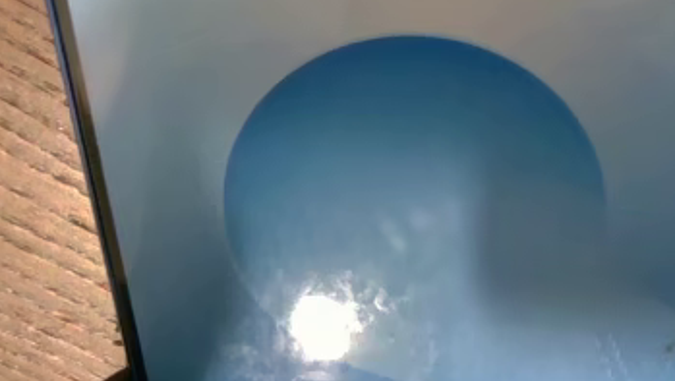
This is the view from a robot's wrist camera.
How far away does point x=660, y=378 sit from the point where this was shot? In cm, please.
7.8
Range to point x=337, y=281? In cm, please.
7.9
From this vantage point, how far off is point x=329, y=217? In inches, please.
3.0
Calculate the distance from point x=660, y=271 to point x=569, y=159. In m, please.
0.019
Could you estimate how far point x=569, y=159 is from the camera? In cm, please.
6.8
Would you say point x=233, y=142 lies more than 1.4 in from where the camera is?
Yes.
